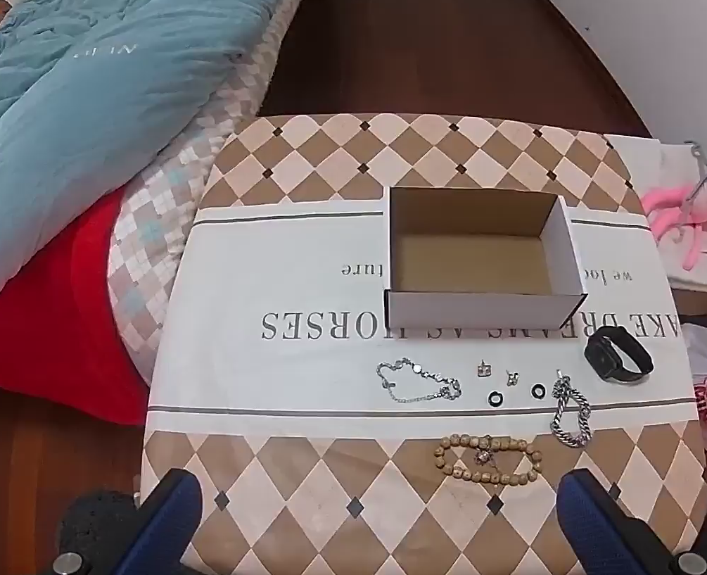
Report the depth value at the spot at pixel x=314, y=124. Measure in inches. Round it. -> 23 in
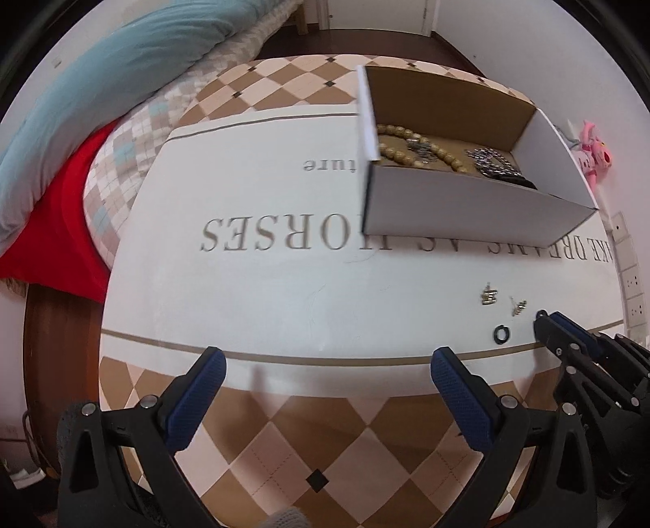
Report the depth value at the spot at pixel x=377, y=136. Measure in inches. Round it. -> 8 in
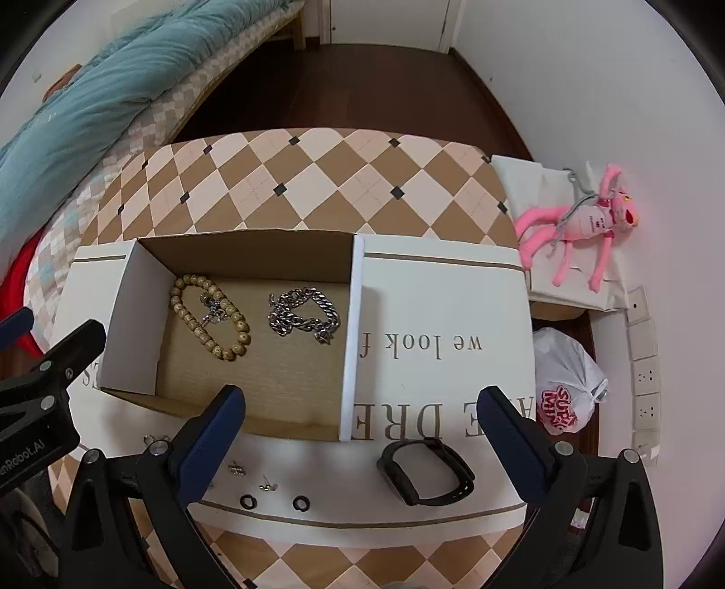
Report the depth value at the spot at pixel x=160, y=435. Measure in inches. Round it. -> 7 in
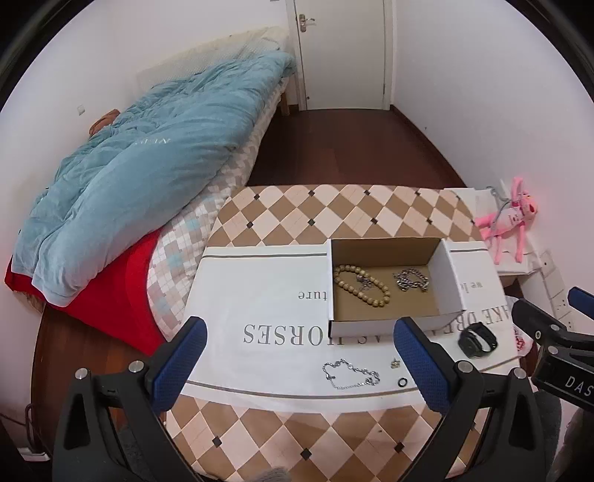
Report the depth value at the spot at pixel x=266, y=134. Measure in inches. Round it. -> 66 in
